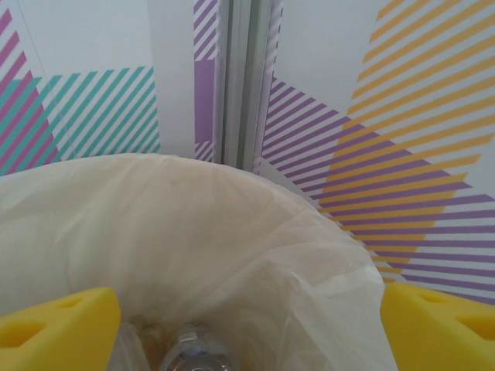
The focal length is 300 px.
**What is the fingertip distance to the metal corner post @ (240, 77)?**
Estimated at 22.9 centimeters.

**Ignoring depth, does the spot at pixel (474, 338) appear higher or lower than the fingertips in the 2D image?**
In the 2D image, the spot at pixel (474, 338) appears lower than the fingertips.

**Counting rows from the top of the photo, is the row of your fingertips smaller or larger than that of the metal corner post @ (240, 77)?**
The row number is larger for the fingertips.

